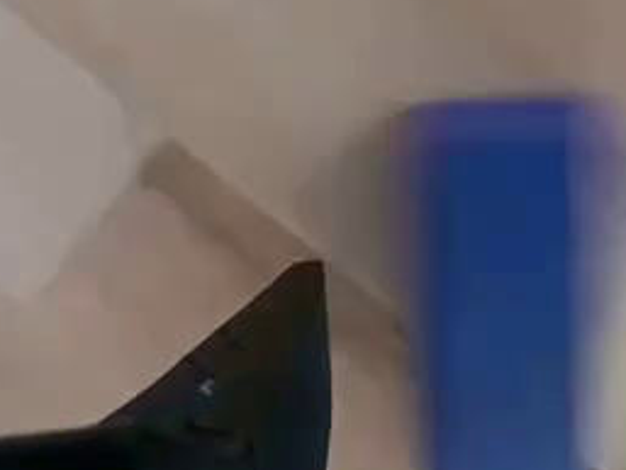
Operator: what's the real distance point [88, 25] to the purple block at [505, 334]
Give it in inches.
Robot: 2.9
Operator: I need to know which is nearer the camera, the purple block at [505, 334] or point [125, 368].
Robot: purple block at [505, 334]
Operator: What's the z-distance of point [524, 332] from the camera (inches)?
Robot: 4.7
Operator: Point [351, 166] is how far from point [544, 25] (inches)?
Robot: 1.3
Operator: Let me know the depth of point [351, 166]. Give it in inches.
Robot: 4.5
